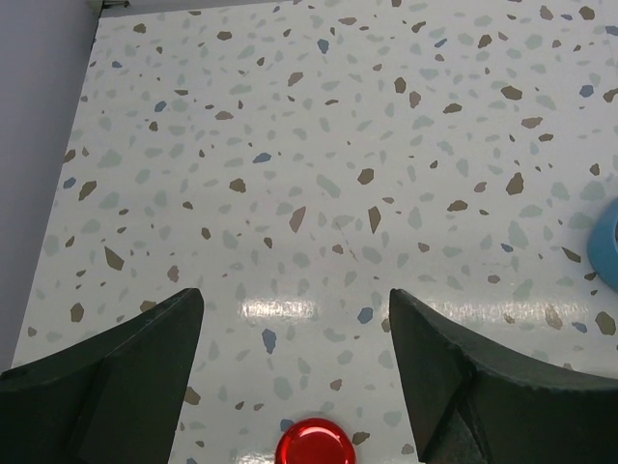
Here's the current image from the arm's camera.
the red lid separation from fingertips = 8 inches
